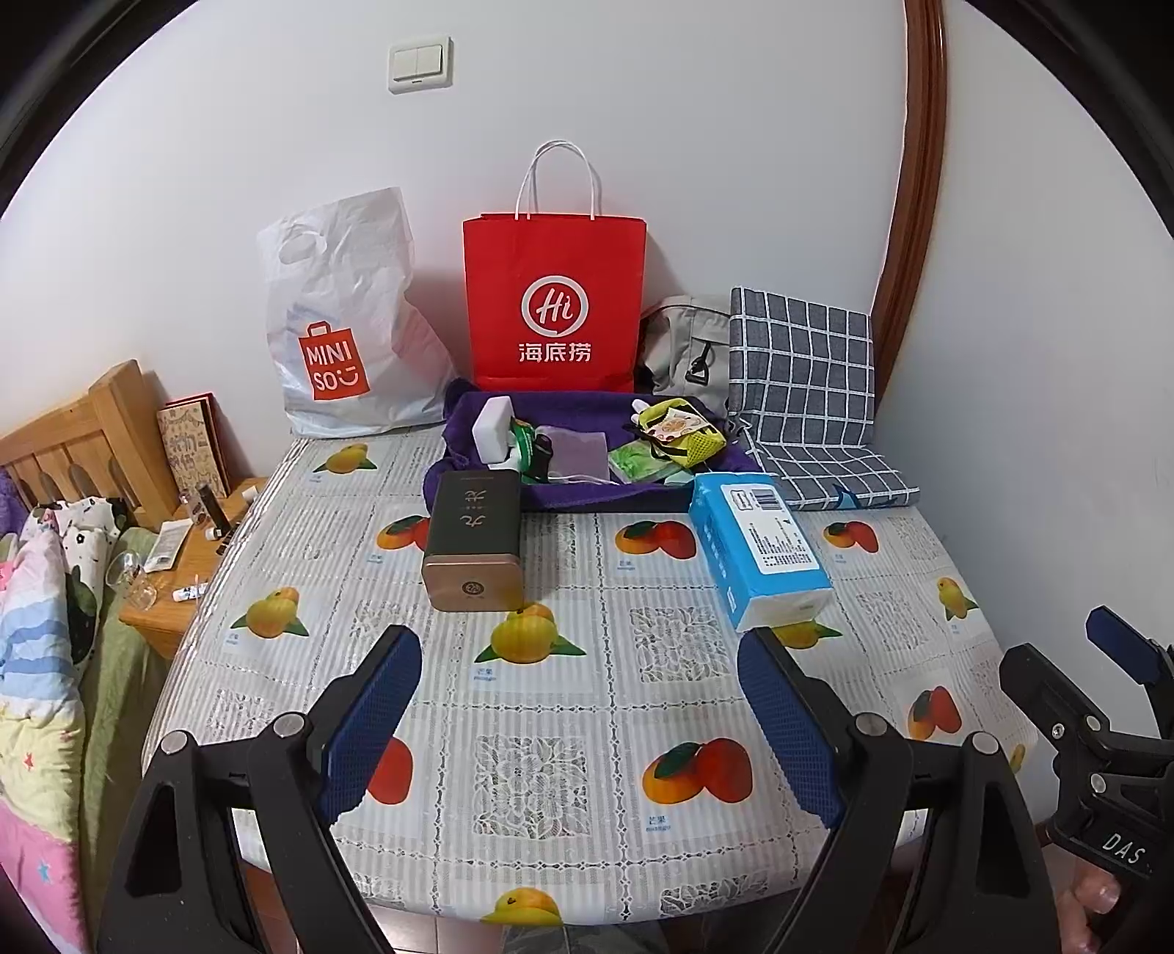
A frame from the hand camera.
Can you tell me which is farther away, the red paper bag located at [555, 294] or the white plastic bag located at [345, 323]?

the red paper bag

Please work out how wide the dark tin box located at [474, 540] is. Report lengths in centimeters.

7.7 cm

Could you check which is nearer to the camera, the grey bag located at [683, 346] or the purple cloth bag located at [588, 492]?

the purple cloth bag

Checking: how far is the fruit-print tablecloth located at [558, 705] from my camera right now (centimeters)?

31.7 cm

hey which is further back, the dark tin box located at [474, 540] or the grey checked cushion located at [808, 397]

the grey checked cushion

